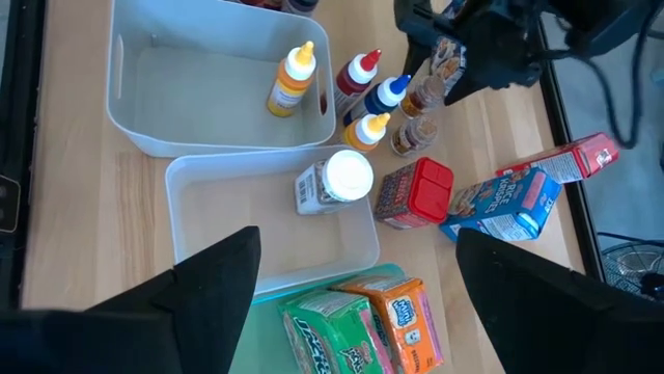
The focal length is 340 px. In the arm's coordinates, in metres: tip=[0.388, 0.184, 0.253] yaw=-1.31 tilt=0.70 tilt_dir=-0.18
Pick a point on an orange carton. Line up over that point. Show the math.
Orange carton: pixel (395, 294)
Where the gripper would land: (254, 265)
Error right in the image ≈ 0.090 m
Error up in the image ≈ -0.024 m
Image right, in the arm's axes = (cos(yaw), sin(yaw)) = (cos(-1.31), sin(-1.31)) = (0.258, -0.966)
Image up, in the arm's axes = (-sin(yaw), cos(yaw)) = (0.966, 0.258)
Move = error right × image right + error up × image up = 0.090 × (0.258, -0.966) + (-0.024) × (0.966, 0.258) = (0.000, -0.093) m
Target = tip + move = (0.388, 0.184) + (0.000, -0.093) = (0.388, 0.091) m
Distance to move = √(0.000² + (-0.093)²) = 0.093 m
Lined up to begin with (within 0.02 m)? 0.093 ≥ 0.02, so no
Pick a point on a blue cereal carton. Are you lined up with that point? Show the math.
Blue cereal carton: pixel (501, 207)
Where the gripper would land: (254, 265)
Error right in the image ≈ 0.251 m
Error up in the image ≈ 0.061 m
Image right, in the arm's axes = (cos(yaw), sin(yaw)) = (cos(-1.31), sin(-1.31)) = (0.258, -0.966)
Image up, in the arm's axes = (-sin(yaw), cos(yaw)) = (0.966, 0.258)
Move = error right × image right + error up × image up = 0.251 × (0.258, -0.966) + 0.061 × (0.966, 0.258) = (0.124, -0.227) m
Target = tip + move = (0.388, 0.184) + (0.124, -0.227) = (0.512, -0.043) m
Distance to move = √(0.124² + (-0.227)²) = 0.259 m
Lined up (within 0.02 m)? 0.259 ≥ 0.02, so no
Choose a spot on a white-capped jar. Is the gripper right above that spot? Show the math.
White-capped jar: pixel (335, 182)
Where the gripper would land: (254, 265)
Error right in the image ≈ 0.051 m
Error up in the image ≈ 0.067 m
Image right, in the arm's axes = (cos(yaw), sin(yaw)) = (cos(-1.31), sin(-1.31)) = (0.258, -0.966)
Image up, in the arm's axes = (-sin(yaw), cos(yaw)) = (0.966, 0.258)
Move = error right × image right + error up × image up = 0.051 × (0.258, -0.966) + 0.067 × (0.966, 0.258) = (0.078, -0.032) m
Target = tip + move = (0.388, 0.184) + (0.078, -0.032) = (0.466, 0.152) m
Distance to move = √(0.078² + (-0.032)²) = 0.084 m
Lined up (within 0.02 m)? 0.084 ≥ 0.02, so no
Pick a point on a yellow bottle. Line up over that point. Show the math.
Yellow bottle: pixel (298, 63)
Where the gripper would land: (254, 265)
Error right in the image ≈ 0.016 m
Error up in the image ≈ 0.176 m
Image right, in the arm's axes = (cos(yaw), sin(yaw)) = (cos(-1.31), sin(-1.31)) = (0.258, -0.966)
Image up, in the arm's axes = (-sin(yaw), cos(yaw)) = (0.966, 0.258)
Move = error right × image right + error up × image up = 0.016 × (0.258, -0.966) + 0.176 × (0.966, 0.258) = (0.174, 0.030) m
Target = tip + move = (0.388, 0.184) + (0.174, 0.030) = (0.562, 0.214) m
Distance to move = √(0.174² + 0.030²) = 0.177 m
Lined up to begin with (within 0.02 m)? 0.177 ≥ 0.02, so no
